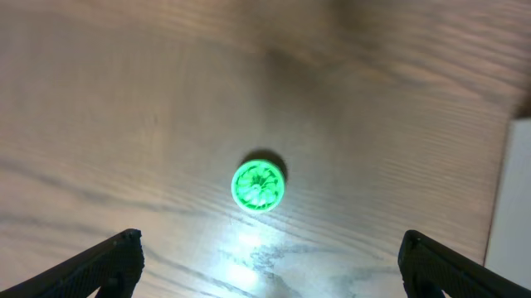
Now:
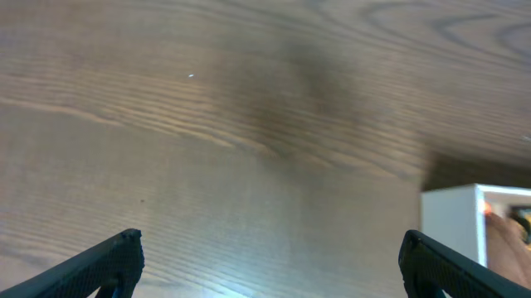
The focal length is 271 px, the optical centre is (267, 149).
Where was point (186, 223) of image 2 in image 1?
[208, 146]
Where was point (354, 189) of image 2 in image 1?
[421, 112]
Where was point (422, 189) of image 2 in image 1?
[515, 115]
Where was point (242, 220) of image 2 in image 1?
[275, 146]
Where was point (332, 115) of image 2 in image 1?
[401, 9]
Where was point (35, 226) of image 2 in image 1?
[41, 144]
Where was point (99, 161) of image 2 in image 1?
[101, 69]
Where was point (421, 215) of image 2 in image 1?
[508, 150]
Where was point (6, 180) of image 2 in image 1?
[0, 90]
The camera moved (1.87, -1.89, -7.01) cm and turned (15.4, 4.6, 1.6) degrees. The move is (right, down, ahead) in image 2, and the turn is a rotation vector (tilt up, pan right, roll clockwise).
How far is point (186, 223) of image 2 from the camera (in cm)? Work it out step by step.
Same point in image 1: (208, 146)
Lens distortion: small
With the camera's turn undone = (208, 146) rotated by (-15.4, -4.6, -1.6) degrees = (183, 223)
Parallax in x = 183 - 186 = -3 px, too small to triangulate
Depth by eye ≈ 34.3 cm
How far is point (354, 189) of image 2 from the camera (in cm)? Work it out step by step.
Same point in image 1: (421, 112)
Lens distortion: small
With the camera's turn undone = (421, 112) rotated by (-15.4, -4.6, -1.6) degrees = (393, 181)
Parallax in x = 393 - 354 = 39 px
Pixels from centre = 393 - 267 = 126 px
Depth = (focal length * move right - pixels from centre * move ahead) / parallax = (271 * 1.87 - 126 * (-7.01)) / 39 = (506.77 - (-883.26)) / 39 = 1390.03 / 39 = 35.6 cm
